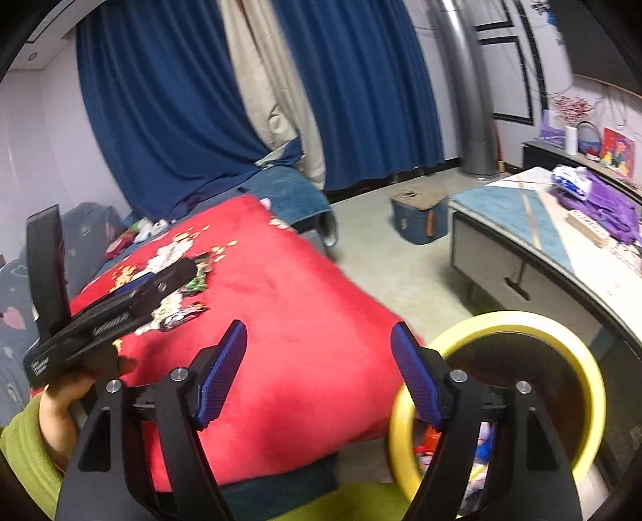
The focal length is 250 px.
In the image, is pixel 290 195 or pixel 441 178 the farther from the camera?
pixel 441 178

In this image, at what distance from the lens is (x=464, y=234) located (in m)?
0.689

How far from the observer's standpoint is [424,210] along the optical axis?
3.650 ft

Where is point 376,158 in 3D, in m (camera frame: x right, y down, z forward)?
(0.466, -0.853, 1.834)

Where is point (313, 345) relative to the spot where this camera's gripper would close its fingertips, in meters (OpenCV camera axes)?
(-0.007, 0.041, 0.097)

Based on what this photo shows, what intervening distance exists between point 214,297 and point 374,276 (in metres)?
0.932

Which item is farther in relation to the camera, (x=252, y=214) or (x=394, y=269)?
(x=394, y=269)

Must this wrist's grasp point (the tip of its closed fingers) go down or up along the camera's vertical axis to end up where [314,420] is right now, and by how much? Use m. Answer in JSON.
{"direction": "down", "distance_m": 0.093}

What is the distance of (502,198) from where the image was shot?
2.036 ft

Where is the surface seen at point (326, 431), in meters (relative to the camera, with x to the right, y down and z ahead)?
(0.006, 0.140, 0.171)

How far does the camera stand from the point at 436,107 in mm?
1627

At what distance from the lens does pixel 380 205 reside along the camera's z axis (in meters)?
1.758

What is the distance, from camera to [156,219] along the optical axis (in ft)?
4.350

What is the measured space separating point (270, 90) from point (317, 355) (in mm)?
1709

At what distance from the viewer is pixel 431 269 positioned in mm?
1090

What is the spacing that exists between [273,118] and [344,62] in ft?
2.354

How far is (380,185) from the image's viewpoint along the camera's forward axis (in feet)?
6.670

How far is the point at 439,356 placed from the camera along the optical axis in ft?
0.279

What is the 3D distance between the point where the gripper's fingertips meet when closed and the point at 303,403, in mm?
98

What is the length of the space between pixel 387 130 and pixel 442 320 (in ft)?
5.099

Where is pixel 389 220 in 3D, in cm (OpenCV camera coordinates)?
(45.7, -28.4, 155.1)

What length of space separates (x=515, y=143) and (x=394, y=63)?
125.7 centimetres

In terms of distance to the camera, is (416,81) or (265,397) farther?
(416,81)

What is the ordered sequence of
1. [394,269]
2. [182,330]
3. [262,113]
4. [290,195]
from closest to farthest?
[182,330] → [290,195] → [394,269] → [262,113]

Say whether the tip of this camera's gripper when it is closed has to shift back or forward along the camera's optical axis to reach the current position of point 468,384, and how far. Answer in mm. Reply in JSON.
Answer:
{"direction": "back", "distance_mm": 63}

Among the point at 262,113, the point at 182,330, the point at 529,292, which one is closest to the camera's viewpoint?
the point at 182,330

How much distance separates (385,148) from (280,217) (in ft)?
4.333
